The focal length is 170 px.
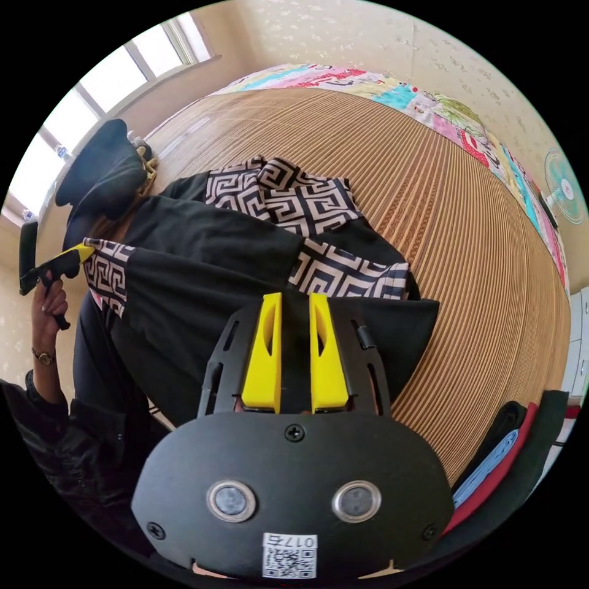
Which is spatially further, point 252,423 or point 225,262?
point 225,262

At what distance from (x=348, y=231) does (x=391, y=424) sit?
201mm

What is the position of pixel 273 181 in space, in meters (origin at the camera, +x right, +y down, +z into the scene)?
(-0.032, -0.174, 0.212)

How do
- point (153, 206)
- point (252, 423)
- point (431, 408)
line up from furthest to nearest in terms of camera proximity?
point (153, 206) → point (431, 408) → point (252, 423)

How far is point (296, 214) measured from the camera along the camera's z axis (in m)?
0.20

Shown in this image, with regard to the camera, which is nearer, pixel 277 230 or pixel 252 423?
pixel 252 423

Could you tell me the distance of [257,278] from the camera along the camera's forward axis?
18.7cm

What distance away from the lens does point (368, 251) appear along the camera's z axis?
19.0 cm

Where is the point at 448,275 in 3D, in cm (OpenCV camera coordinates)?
(22.2, -3.9, 18.9)

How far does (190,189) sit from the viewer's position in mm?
233

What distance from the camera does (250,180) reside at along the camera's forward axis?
0.21 m

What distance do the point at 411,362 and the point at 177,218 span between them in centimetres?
35.9

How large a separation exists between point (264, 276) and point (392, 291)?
135 mm

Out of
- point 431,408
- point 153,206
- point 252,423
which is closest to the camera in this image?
point 252,423

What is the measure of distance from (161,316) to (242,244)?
0.434ft

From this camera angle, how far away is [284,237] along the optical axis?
187 millimetres

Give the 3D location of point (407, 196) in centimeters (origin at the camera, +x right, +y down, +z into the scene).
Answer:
(18.5, -17.5, 21.6)

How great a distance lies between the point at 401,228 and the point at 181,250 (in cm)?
31.2

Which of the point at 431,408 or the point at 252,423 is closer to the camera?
the point at 252,423

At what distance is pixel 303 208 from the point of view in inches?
8.08

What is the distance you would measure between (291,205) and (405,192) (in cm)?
19.6

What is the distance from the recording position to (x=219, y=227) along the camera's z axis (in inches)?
7.75

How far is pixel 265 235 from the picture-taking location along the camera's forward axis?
0.19 meters
